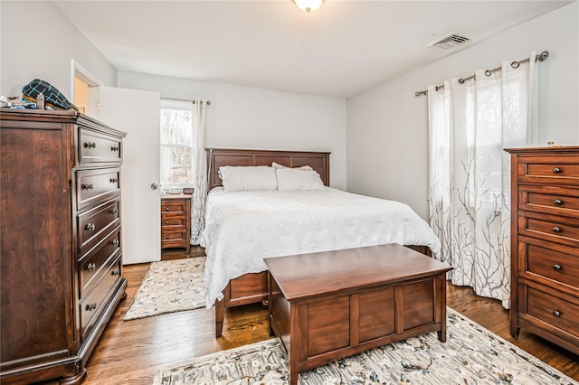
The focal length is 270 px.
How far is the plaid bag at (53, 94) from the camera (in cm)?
153.6
